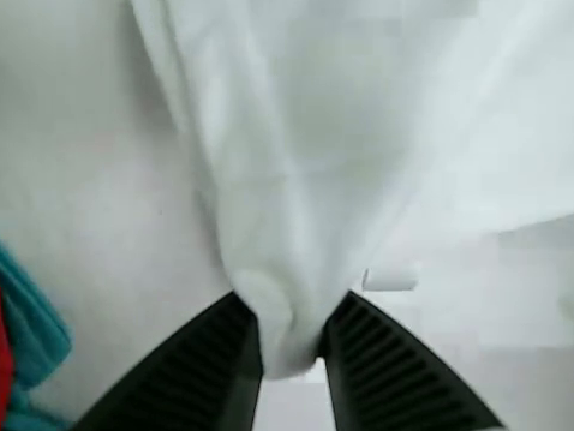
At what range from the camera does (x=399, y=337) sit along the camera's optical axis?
0.109 metres

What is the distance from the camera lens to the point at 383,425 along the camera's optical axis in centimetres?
8.7

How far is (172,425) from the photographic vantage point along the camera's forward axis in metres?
0.088

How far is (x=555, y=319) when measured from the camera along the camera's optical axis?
21.1 cm

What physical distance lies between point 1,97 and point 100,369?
11.4 cm

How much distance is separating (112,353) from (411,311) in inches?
4.81

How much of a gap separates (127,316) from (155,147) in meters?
0.073

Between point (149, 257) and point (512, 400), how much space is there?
0.162 m

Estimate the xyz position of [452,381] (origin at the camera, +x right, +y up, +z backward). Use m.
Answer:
(0.029, -0.029, -0.094)

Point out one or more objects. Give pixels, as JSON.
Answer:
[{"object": "white shirt", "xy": [338, 126]}]

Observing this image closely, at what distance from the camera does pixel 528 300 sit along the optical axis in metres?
0.208

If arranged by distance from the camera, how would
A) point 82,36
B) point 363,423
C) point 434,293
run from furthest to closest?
point 434,293 → point 82,36 → point 363,423

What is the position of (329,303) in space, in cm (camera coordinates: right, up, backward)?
(1.0, -2.0, -12.5)

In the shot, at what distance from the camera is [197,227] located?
0.656 feet

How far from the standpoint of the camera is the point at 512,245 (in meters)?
0.199

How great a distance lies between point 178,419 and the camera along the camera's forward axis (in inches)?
3.52

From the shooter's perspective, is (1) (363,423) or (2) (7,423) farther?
(2) (7,423)

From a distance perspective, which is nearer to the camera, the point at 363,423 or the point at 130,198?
the point at 363,423
